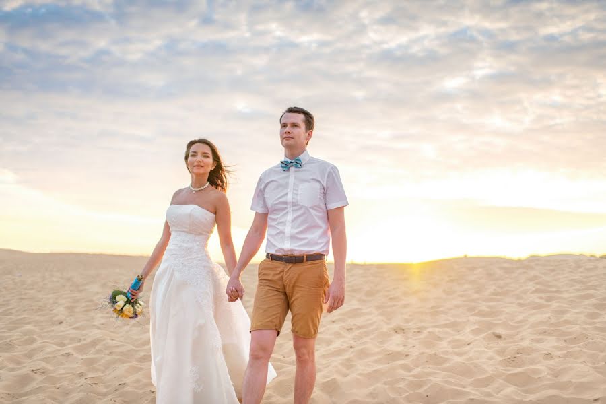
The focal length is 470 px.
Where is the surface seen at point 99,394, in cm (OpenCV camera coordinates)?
(-205, 194, 477)

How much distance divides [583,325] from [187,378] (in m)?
5.40

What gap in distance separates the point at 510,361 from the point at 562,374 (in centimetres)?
63

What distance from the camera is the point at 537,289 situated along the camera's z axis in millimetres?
8445

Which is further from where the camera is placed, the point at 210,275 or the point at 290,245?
the point at 210,275

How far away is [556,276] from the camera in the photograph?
9.10 m

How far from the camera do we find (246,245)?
12.2 ft

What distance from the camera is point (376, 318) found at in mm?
7824

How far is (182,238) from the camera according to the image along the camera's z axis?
416 cm

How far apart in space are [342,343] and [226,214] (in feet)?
10.5

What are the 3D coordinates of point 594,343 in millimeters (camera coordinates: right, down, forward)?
(3480, 1690, 5629)

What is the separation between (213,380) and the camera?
12.7ft

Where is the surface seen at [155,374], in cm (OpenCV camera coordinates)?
(-126, 148, 404)

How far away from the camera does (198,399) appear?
151 inches

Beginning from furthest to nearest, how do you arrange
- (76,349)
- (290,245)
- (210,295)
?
(76,349) → (210,295) → (290,245)

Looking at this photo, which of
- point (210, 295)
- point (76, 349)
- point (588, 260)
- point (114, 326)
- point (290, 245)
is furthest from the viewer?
point (588, 260)

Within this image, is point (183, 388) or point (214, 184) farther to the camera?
point (214, 184)

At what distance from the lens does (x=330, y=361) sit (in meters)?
5.72

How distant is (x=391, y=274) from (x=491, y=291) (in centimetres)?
276

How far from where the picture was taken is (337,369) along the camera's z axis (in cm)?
535

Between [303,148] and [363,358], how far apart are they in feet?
10.7

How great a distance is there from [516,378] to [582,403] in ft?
2.65

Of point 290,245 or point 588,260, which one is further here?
point 588,260
